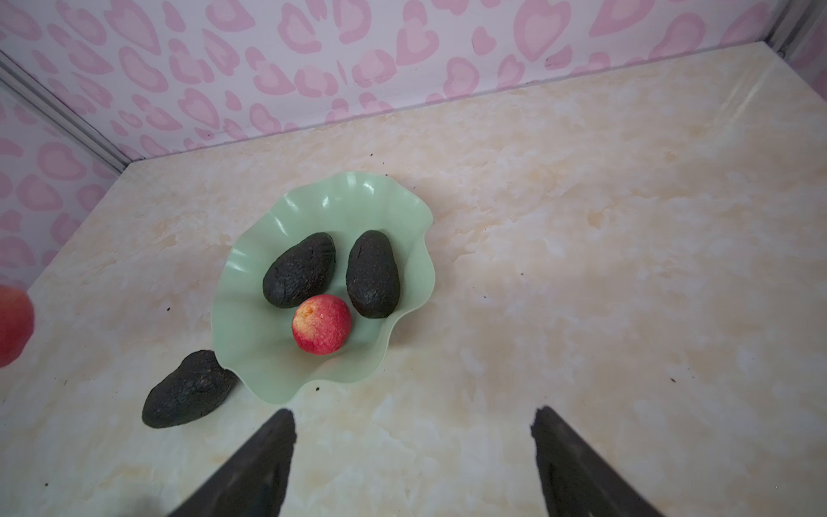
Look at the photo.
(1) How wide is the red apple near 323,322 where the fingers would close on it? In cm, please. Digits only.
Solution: 5.2
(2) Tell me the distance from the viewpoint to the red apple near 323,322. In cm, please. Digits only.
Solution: 26.1
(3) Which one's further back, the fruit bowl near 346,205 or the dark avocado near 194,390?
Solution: fruit bowl
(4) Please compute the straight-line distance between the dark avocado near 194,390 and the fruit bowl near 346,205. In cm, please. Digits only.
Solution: 22.4
